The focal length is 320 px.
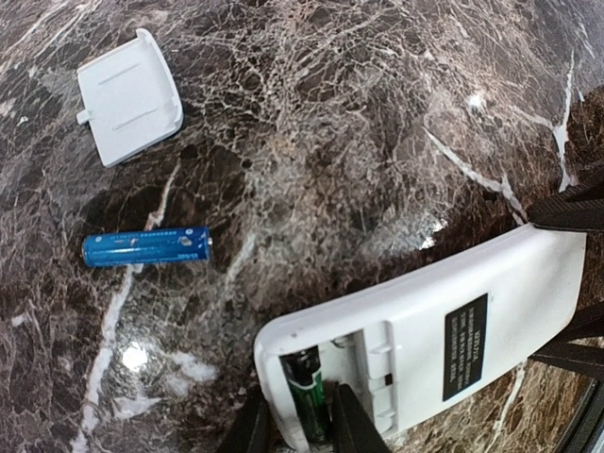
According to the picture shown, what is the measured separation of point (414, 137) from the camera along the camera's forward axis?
0.393ft

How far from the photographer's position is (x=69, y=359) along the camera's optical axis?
9.1 cm

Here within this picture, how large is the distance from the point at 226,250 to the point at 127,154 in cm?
4.8

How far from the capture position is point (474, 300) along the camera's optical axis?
0.08 metres

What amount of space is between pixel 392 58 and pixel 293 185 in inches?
2.92

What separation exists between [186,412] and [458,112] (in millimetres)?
162

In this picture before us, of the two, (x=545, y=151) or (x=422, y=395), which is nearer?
(x=422, y=395)

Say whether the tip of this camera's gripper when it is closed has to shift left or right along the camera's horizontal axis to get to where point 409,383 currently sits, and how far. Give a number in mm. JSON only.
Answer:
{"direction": "right", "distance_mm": 30}

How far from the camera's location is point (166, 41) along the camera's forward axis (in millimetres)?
110

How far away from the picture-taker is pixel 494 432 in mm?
110

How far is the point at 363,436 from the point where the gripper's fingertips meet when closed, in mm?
33

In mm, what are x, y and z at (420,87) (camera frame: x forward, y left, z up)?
(124, -54, 60)

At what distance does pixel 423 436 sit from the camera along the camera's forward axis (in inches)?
4.16

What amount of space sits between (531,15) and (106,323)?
0.984ft

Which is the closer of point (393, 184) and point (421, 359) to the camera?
point (421, 359)

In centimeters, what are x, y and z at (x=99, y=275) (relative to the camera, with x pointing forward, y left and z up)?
(9.7, 6.7, -1.6)

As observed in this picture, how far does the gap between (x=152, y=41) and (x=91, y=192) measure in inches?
2.42

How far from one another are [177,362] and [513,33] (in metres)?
0.24

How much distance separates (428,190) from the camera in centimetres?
11.8

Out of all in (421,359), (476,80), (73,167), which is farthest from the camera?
(476,80)

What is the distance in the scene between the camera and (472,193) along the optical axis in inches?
4.75

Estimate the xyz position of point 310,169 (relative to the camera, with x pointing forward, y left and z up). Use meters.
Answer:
(0.112, -0.006, 0.020)

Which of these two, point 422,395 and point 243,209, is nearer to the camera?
point 422,395

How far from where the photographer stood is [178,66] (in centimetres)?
11.0

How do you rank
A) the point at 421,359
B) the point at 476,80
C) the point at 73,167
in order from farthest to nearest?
the point at 476,80 > the point at 73,167 > the point at 421,359

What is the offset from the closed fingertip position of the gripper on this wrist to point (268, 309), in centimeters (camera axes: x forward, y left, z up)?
(1.2, 1.1, 2.7)

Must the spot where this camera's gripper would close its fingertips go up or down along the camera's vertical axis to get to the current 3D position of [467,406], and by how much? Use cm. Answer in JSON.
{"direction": "down", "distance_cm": 2.2}
